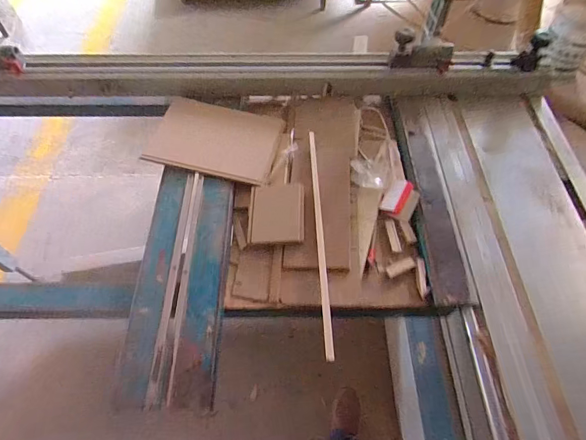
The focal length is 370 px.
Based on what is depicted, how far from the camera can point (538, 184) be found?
0.778 meters

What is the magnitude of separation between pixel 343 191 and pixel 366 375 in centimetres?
86.6

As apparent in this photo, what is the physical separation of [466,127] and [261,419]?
107.9cm

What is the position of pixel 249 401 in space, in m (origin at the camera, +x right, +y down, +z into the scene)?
(-0.149, 0.622, 1.271)

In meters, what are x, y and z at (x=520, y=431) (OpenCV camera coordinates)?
(0.324, 0.300, 0.528)

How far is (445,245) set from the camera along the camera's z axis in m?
0.689

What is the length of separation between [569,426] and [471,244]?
0.976ft

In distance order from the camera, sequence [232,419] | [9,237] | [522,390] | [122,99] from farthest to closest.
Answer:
[9,237]
[232,419]
[122,99]
[522,390]

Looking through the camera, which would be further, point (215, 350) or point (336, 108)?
point (336, 108)

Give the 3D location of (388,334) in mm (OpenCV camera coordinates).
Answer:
(357, 426, 1386)

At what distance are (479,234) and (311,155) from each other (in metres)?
0.361

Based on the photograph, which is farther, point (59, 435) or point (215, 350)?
point (59, 435)

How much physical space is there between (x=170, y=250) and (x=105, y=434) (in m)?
0.998

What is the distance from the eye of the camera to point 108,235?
1.574m

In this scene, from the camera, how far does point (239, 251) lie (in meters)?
0.708

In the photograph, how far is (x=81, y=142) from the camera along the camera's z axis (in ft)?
6.342

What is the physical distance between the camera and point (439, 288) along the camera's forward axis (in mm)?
643

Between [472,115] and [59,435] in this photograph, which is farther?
[59,435]

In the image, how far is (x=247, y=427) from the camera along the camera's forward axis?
124.1 centimetres

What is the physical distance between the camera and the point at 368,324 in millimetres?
1375

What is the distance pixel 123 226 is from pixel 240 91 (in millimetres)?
982

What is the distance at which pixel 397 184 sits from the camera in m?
0.743

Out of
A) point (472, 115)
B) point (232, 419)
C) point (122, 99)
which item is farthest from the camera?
point (232, 419)
